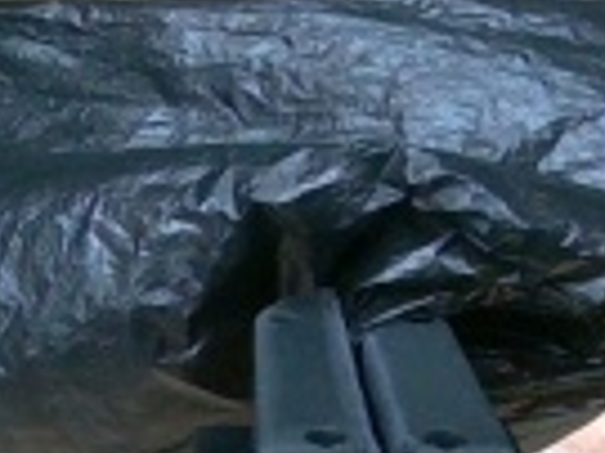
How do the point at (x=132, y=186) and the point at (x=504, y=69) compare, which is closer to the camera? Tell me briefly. It looks like the point at (x=132, y=186) is nearer.
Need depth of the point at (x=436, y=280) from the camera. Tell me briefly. Approximately 117 mm.
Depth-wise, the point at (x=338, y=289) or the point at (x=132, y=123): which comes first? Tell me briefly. The point at (x=338, y=289) is nearer.
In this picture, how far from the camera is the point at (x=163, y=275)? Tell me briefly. 113 mm, roughly.
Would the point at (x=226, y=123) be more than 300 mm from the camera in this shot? No.
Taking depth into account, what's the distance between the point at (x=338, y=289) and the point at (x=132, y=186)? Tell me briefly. About 30 mm.
